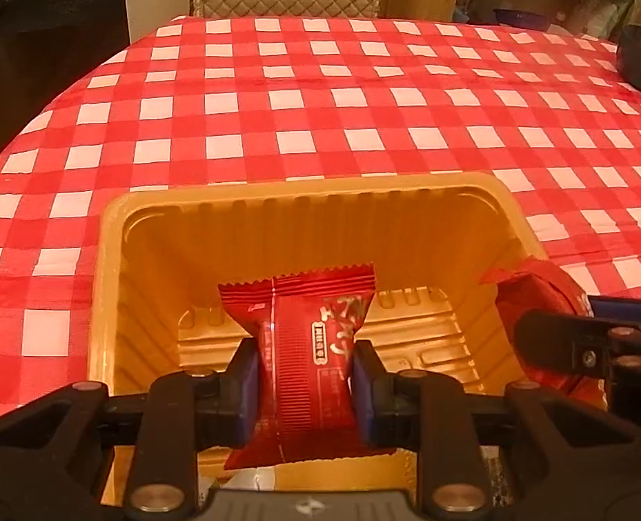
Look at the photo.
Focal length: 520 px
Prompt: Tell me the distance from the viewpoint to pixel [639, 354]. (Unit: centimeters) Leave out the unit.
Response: 11.6

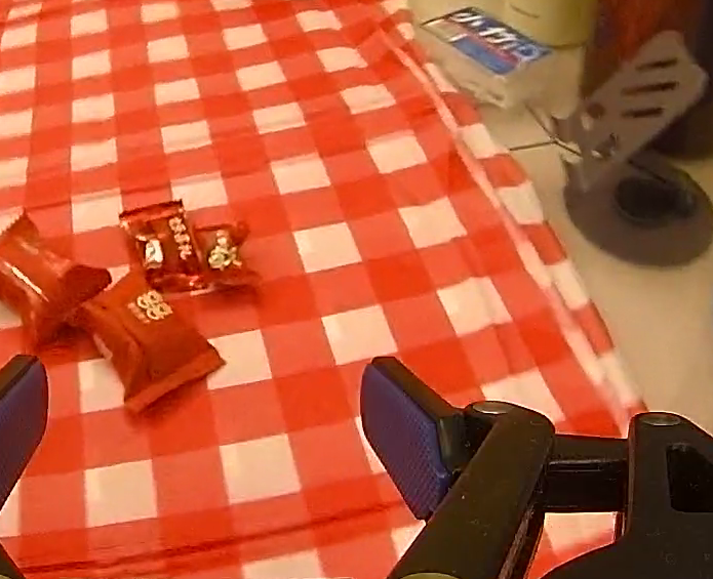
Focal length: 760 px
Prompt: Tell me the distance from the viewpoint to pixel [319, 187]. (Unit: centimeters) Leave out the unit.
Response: 40.7

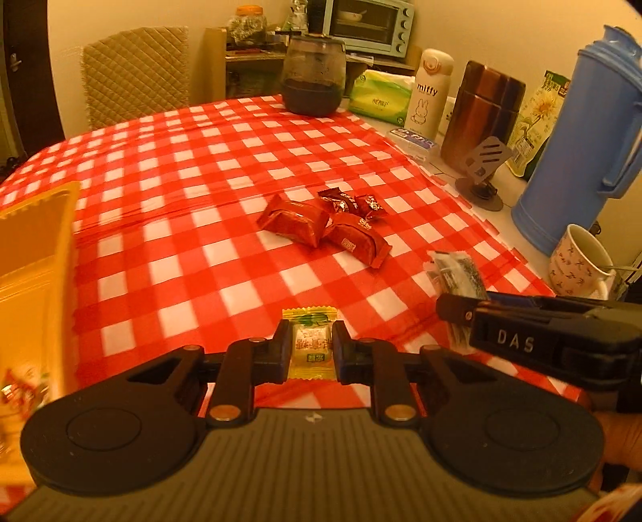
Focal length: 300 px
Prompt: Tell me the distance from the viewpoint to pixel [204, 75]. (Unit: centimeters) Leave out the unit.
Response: 111.6

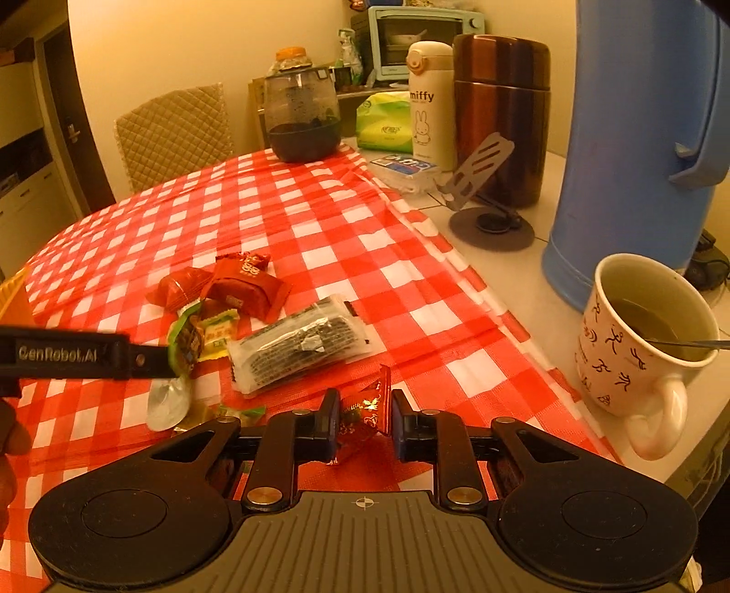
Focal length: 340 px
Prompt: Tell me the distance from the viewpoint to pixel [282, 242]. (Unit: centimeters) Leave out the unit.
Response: 32.7

